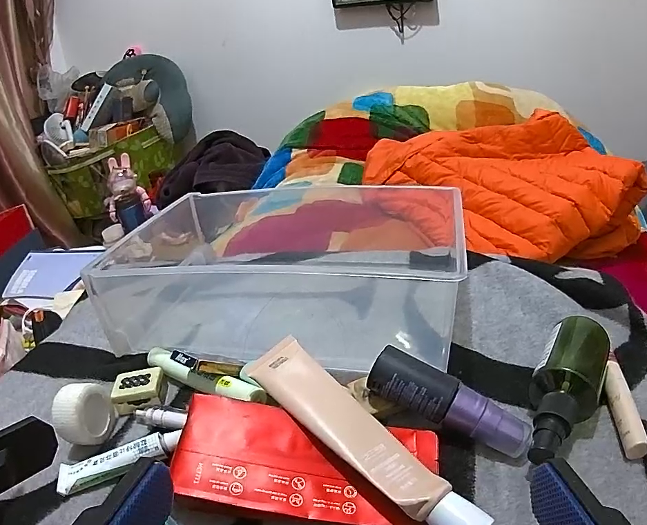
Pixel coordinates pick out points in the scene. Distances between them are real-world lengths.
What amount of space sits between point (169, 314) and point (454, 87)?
3.035 ft

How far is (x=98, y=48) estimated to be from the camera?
1.86 meters

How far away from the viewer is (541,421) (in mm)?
181

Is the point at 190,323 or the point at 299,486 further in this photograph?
the point at 190,323

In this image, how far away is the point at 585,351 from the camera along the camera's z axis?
19.8cm

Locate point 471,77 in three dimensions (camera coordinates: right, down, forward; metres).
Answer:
(0.597, -0.807, 1.613)

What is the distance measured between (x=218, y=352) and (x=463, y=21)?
68.42 inches

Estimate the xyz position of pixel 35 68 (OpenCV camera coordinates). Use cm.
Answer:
(-149.2, -110.1, 169.7)

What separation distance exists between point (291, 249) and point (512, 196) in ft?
1.12

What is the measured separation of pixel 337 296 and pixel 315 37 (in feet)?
5.80

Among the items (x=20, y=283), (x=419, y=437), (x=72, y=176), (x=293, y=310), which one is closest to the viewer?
(x=419, y=437)

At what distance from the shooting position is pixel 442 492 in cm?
15.2

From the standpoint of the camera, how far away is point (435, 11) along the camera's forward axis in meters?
1.50

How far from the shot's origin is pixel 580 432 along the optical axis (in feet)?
0.63

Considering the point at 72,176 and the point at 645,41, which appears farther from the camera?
the point at 72,176

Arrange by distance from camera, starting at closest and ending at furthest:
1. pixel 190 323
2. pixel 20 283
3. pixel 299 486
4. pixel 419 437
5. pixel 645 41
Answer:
pixel 299 486 < pixel 419 437 < pixel 190 323 < pixel 20 283 < pixel 645 41

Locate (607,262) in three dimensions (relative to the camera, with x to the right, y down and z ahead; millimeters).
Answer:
(424, -19, 544)

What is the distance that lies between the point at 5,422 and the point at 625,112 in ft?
6.96

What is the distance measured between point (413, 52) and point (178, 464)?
1809 mm

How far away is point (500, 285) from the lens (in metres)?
0.32

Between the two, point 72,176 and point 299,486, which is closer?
point 299,486

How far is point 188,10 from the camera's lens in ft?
5.59

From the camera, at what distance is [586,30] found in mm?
1332
